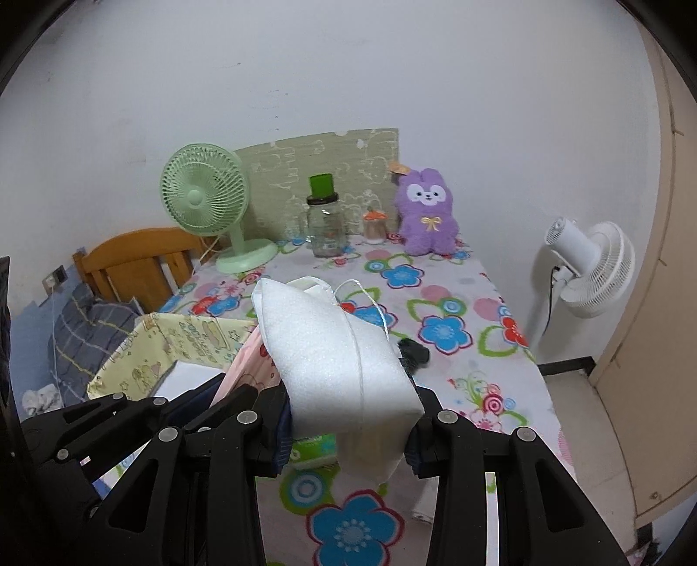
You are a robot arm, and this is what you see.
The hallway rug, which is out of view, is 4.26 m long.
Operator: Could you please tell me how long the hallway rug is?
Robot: 4.26 m long
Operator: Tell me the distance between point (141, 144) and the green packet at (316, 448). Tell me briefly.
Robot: The vector from point (141, 144) to the green packet at (316, 448) has a length of 990 millimeters.
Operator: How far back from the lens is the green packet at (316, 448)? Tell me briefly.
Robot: The range from the camera to the green packet at (316, 448) is 228 millimeters.
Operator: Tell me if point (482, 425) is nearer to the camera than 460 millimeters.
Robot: yes
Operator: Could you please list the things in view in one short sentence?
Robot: There are two fans, a purple plush toy, a glass jug with a green lid, a fabric bin, a wooden chair, a white cloth and a black gripper.
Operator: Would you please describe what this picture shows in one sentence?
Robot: A black gripper holds a piece of white fabric above a table with a colourful floral cover, with various household items on it and a plain wall behind.
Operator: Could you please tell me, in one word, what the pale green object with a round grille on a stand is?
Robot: Fan
